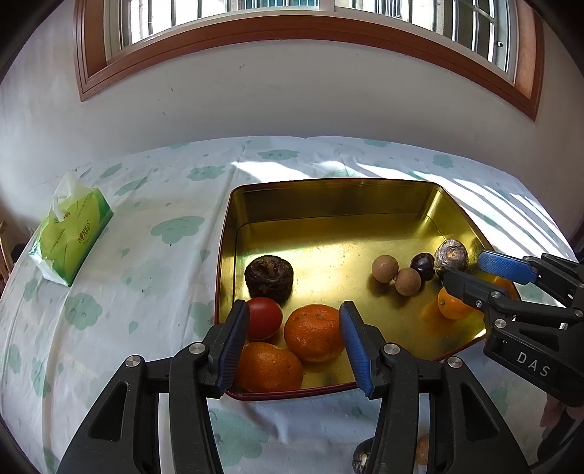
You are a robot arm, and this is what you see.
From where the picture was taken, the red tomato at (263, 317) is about 137 millimeters away.
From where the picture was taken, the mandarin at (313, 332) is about 126 millimeters away.
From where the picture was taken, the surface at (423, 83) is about 389 millimeters away.
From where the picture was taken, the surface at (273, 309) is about 142 millimeters away.
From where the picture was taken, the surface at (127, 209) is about 264 millimeters away.
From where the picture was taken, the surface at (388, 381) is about 62 millimeters away.
